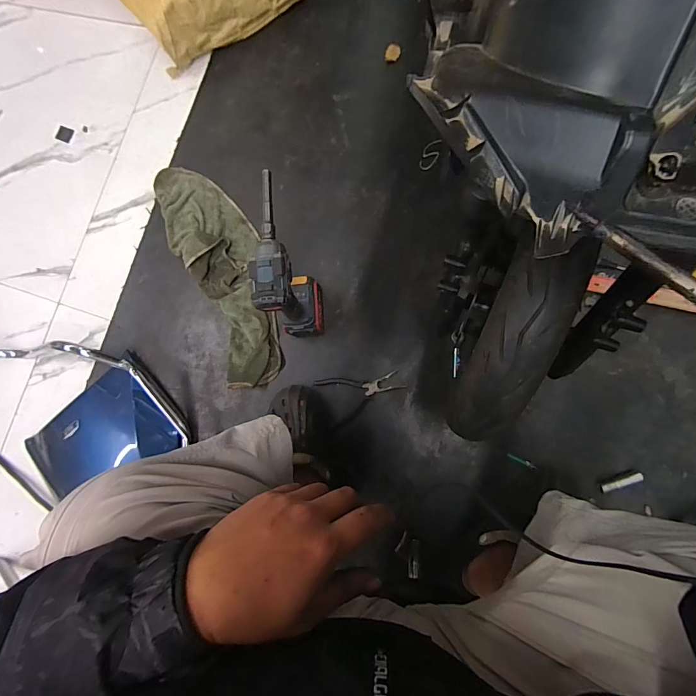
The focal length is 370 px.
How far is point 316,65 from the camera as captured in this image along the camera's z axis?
0.921 m

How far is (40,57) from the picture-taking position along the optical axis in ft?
3.441

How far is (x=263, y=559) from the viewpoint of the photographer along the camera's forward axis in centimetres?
24.8

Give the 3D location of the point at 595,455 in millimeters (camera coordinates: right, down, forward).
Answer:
(494, 216, 742)

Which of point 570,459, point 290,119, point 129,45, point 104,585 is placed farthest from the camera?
point 129,45

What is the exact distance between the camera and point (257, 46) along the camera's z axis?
96.1 cm

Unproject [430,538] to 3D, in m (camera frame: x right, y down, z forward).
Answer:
(0.162, 0.375, 0.728)

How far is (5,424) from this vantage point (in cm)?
90.7

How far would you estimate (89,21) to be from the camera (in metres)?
1.039

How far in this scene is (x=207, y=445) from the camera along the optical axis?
498mm

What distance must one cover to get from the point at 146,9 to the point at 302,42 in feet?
1.144

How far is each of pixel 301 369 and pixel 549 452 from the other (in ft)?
1.778

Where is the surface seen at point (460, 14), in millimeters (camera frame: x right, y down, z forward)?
(115, -337, 382)

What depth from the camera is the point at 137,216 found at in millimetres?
945

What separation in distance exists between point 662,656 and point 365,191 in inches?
34.20

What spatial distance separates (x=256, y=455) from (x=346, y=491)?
11.09 inches

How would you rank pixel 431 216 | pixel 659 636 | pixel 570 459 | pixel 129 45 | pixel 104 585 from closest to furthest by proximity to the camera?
pixel 104 585 → pixel 659 636 → pixel 570 459 → pixel 431 216 → pixel 129 45

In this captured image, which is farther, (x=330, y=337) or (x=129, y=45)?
(x=129, y=45)

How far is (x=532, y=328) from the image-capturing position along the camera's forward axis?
1.279 feet

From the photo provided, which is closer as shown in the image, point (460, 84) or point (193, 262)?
point (460, 84)

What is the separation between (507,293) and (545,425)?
46.8cm

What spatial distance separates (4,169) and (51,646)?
4.227ft

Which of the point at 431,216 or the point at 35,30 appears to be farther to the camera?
the point at 35,30
